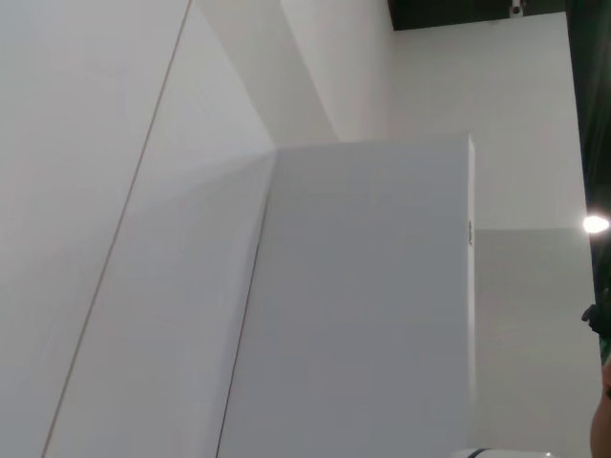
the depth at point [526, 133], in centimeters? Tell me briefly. From the viewpoint of this photo, point [526, 133] is 213 cm away.
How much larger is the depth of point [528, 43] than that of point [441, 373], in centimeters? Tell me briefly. The camera's distance to point [528, 43] is greater than its distance to point [441, 373] by 157 cm.
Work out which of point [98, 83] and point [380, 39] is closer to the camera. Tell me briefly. Of point [380, 39] and point [98, 83], the one nearer the lens is point [98, 83].
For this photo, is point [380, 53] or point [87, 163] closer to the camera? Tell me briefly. Comparing point [380, 53] and point [87, 163], the smaller distance from the camera belongs to point [87, 163].
